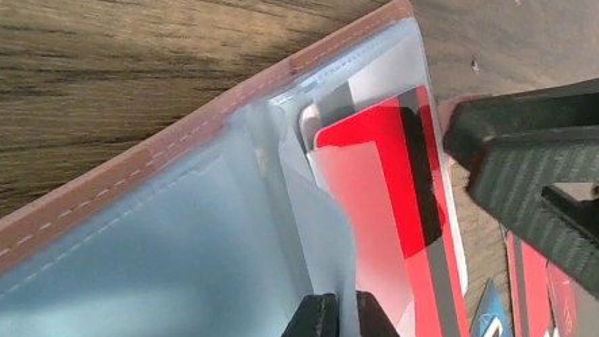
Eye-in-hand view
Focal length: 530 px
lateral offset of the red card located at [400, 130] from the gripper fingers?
Right: 1.7 centimeters.

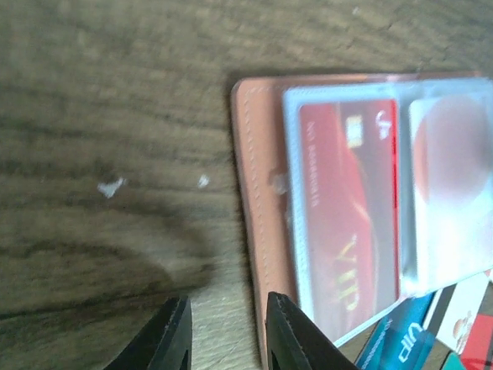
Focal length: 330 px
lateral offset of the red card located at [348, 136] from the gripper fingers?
Right: 4.1 centimeters.

